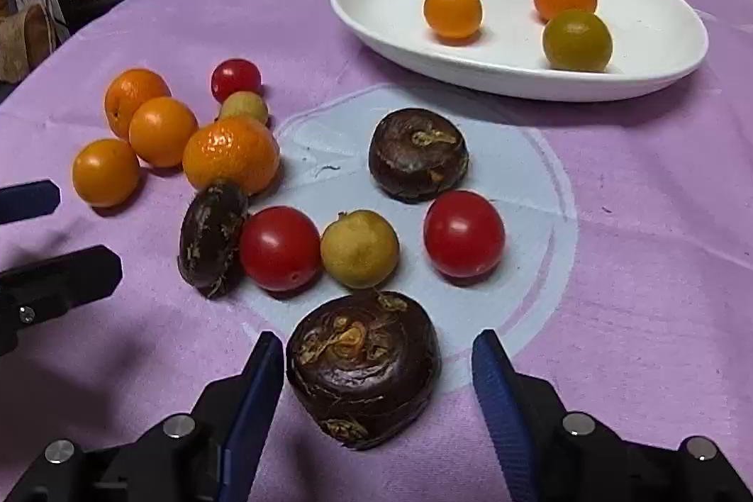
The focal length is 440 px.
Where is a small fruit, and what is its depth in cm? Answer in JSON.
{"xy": [361, 242], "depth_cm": 14.0}
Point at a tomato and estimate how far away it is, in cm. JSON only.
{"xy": [464, 232], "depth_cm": 13.8}
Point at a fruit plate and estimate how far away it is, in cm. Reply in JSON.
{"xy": [661, 37], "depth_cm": 23.0}
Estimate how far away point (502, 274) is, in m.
0.150
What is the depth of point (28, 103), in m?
0.304
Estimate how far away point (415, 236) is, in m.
0.165
